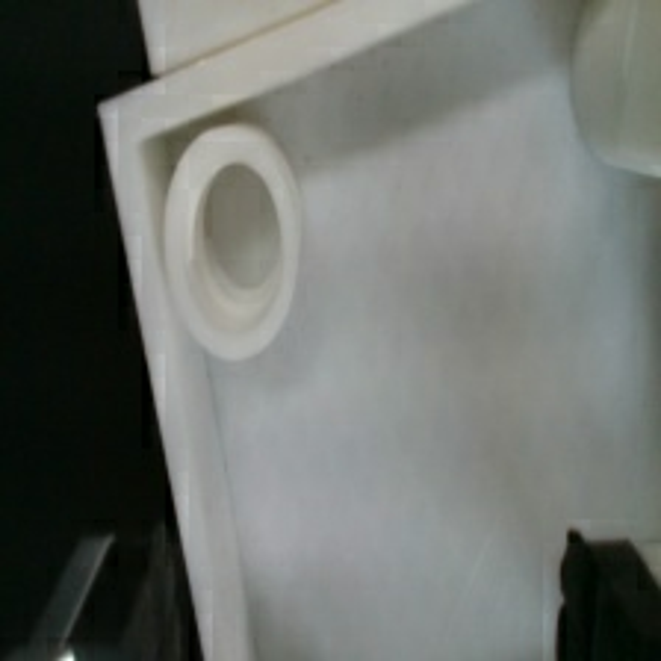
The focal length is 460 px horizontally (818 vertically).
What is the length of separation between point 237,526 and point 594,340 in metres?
0.118

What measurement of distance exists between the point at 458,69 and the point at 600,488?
9.0 cm

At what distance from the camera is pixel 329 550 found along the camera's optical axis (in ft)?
0.510

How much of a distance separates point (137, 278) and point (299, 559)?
0.074 meters

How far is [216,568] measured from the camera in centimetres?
13.5

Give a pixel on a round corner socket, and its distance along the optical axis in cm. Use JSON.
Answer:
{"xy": [231, 243], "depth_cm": 14.0}

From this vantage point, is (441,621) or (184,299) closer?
(184,299)

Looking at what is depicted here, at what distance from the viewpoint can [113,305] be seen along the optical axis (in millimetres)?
145

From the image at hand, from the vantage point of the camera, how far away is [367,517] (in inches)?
6.07

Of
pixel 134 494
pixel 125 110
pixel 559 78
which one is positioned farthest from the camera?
pixel 134 494

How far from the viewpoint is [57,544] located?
6.21 inches

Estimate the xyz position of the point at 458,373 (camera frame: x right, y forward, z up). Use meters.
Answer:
(0.039, 0.147, -0.009)

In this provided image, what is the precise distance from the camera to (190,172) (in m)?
0.114

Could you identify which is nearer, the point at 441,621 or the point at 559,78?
the point at 559,78

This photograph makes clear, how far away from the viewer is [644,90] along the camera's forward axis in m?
0.105

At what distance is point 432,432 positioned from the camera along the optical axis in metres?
0.150

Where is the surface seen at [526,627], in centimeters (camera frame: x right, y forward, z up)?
(6.6, 16.0, -5.8)

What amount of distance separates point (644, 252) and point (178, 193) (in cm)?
13.6
